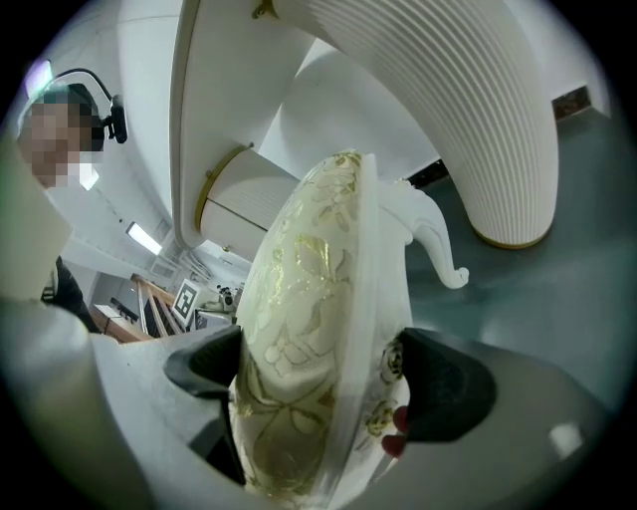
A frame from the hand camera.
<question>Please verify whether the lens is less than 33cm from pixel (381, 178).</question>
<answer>No.</answer>
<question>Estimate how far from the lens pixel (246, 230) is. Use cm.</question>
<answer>45.3</answer>
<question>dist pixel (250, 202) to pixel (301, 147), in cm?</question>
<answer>45.2</answer>
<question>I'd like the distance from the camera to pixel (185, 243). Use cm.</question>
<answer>43.9</answer>
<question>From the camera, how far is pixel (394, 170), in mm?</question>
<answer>627</answer>
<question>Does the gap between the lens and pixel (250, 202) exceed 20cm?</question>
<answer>Yes.</answer>
